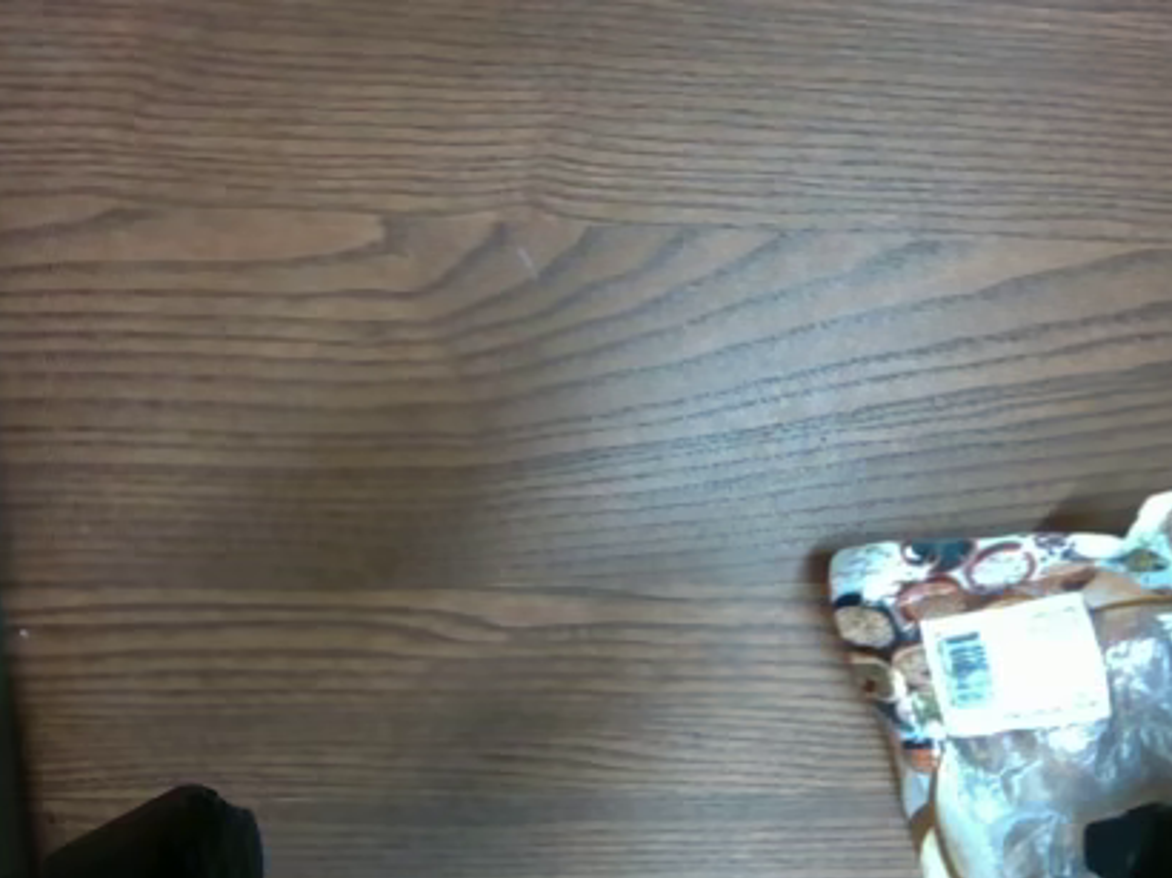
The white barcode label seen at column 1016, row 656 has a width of 2 inches.
